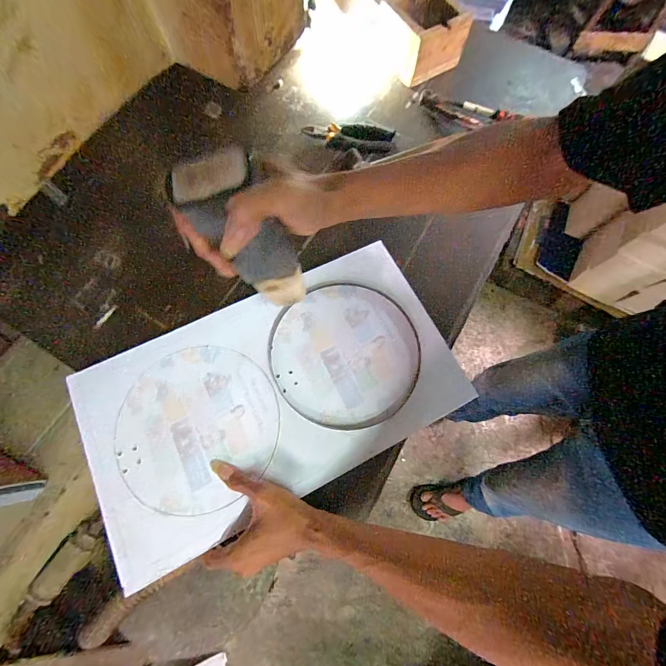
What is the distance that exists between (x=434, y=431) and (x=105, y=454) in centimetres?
109.7

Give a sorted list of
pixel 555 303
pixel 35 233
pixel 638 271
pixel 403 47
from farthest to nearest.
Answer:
pixel 555 303, pixel 638 271, pixel 403 47, pixel 35 233

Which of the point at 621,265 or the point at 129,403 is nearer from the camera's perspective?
the point at 129,403

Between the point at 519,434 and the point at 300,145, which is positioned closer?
the point at 300,145

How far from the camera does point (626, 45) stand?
69.08 inches

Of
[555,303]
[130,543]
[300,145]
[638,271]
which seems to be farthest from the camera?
[555,303]

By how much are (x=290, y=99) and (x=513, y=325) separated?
115.1 centimetres

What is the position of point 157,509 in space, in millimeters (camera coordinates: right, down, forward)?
(-201, 202, 350)

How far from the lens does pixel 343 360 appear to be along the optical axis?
41.0 centimetres

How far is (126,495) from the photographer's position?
0.352m

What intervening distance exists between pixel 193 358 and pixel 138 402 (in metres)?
0.083

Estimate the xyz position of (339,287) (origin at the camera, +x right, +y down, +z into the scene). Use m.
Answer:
(0.009, -0.065, 0.437)

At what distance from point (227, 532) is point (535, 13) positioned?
100.73 inches

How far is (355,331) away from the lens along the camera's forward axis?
41.8 centimetres

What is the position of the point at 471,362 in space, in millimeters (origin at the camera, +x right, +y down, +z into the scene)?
(570, 120, 1265)

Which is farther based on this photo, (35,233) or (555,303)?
(555,303)

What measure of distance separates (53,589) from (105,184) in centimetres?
77.3

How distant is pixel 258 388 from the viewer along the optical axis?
0.392 metres

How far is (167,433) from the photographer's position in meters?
0.375

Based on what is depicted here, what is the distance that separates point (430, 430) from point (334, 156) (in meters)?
1.044

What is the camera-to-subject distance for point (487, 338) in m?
1.285

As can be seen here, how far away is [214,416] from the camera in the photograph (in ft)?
1.256

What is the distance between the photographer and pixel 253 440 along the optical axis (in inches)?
14.75
